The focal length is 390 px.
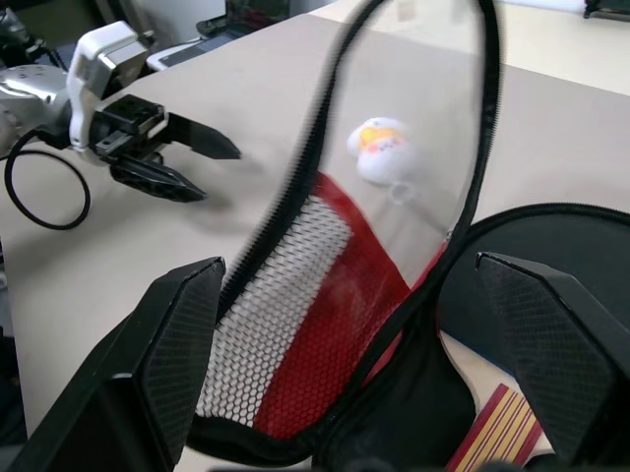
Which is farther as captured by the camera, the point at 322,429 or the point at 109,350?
the point at 322,429

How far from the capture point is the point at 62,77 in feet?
1.102

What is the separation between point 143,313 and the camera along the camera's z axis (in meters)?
0.072

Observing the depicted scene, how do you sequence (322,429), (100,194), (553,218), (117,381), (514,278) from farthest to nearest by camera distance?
(100,194), (553,218), (322,429), (514,278), (117,381)

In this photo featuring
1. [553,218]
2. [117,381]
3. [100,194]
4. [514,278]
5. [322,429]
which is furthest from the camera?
[100,194]

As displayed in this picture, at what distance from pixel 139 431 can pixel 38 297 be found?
0.319 meters

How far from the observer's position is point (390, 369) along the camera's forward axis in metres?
0.226

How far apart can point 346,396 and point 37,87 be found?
0.345 metres

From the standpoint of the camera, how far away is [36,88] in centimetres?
32.1

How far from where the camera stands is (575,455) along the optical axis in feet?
0.218

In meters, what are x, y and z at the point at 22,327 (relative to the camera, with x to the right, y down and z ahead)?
(-0.222, 0.071, 0.297)

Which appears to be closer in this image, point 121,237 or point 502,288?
point 502,288

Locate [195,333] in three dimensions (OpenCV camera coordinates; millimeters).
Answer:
(-24, 21, 82)

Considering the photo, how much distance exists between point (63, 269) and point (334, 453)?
27.1 centimetres

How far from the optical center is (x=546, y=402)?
0.246 ft

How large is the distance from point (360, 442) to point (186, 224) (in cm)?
22.9

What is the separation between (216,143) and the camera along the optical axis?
35.5 cm

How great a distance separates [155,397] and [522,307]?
0.251ft

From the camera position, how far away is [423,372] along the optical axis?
0.735 ft

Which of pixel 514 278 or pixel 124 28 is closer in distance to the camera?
pixel 514 278

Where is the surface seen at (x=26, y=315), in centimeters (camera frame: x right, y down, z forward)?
(-22.6, 6.3, 30.6)

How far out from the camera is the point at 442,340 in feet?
0.778

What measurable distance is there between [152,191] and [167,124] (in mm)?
70
